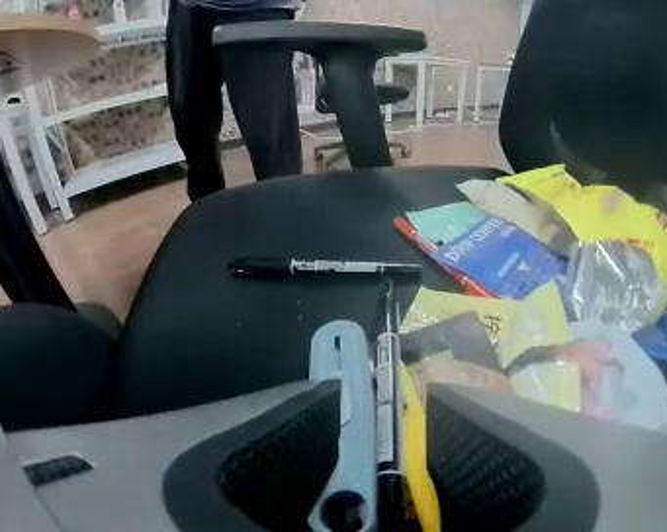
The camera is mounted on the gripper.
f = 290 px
Locate a black marker and estimate the distance from the camera (millimetres). Don't guess: give "none" if it isn't shown.
Answer:
(323, 268), 188 mm
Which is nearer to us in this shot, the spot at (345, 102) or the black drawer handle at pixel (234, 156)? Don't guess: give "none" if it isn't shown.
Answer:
none
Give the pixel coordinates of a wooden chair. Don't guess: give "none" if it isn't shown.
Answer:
none
Point to an office chair. Don't guess: give "none" if it isn't shown.
Answer:
(206, 323)
